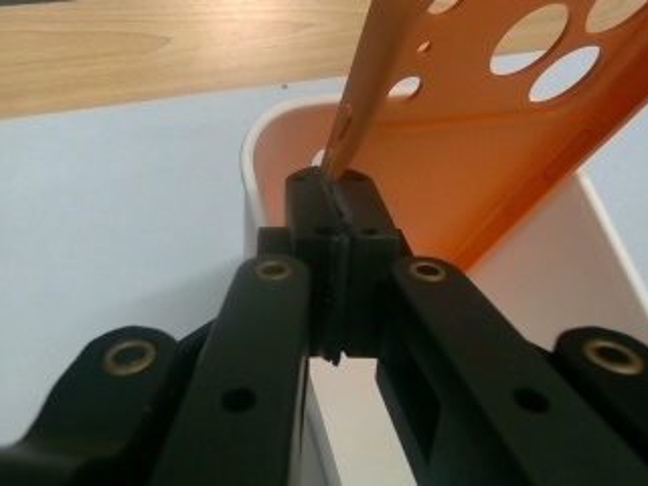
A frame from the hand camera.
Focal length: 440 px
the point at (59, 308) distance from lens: 17.3 centimeters
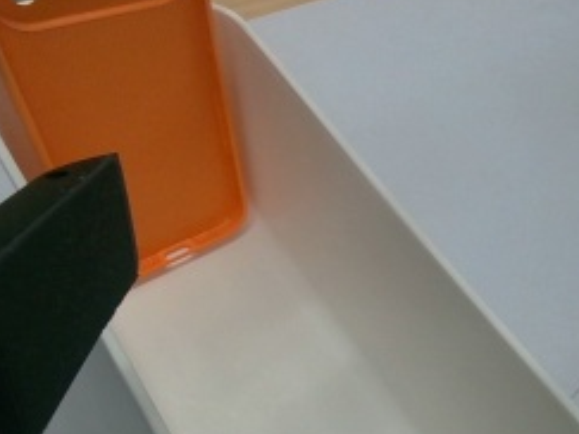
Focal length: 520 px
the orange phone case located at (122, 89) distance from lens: 20.3 centimeters
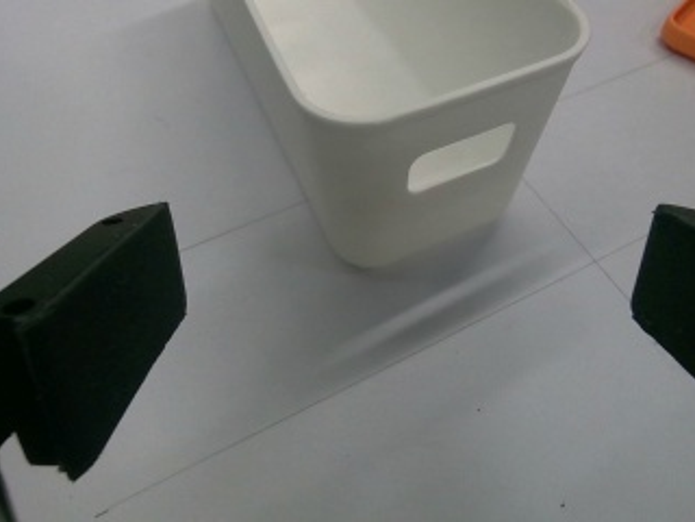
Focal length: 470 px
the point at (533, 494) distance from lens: 15.9 centimeters
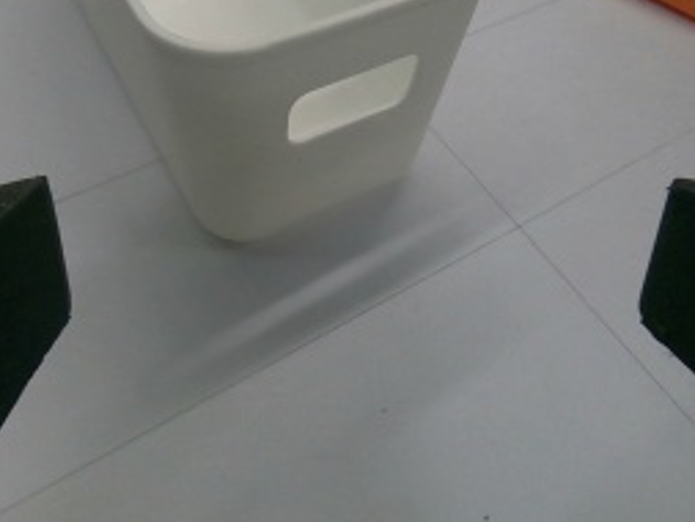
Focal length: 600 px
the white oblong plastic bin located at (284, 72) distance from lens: 13.7 centimeters
